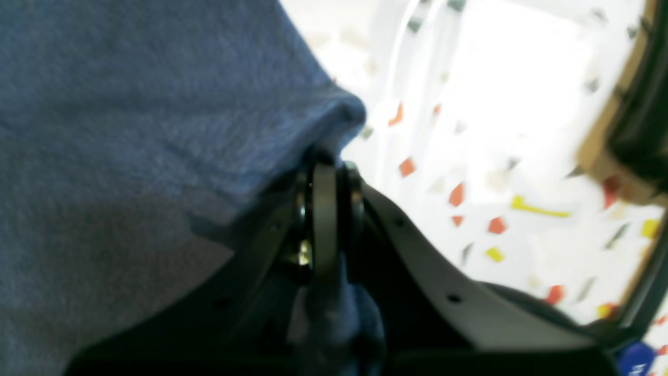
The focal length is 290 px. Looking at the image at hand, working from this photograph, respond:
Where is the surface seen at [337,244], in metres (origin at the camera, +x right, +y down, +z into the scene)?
(0.001, 0.018, 0.094)

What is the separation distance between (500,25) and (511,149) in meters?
0.059

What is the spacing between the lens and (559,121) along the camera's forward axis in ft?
0.464

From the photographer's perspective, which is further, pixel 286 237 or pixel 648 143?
pixel 648 143

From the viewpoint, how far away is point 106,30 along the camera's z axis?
11.0 cm

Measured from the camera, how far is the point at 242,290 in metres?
0.059

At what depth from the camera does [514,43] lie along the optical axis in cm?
13.6

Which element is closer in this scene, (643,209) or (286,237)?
(286,237)

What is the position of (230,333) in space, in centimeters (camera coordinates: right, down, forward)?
(-1.8, 2.5, 4.9)

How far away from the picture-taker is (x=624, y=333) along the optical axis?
0.139 meters

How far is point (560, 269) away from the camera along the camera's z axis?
0.147m

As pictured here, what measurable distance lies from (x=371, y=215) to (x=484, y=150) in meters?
0.088

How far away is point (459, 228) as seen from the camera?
0.147m

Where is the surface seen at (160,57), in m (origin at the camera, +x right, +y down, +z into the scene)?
(-0.069, -0.052, 0.113)

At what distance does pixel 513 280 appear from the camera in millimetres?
148

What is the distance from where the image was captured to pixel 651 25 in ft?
0.442

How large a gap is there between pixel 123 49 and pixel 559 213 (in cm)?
21.2

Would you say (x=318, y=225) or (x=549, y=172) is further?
(x=549, y=172)

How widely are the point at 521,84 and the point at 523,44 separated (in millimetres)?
19

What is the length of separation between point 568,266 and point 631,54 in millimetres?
110

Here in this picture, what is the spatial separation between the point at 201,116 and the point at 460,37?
0.122 m
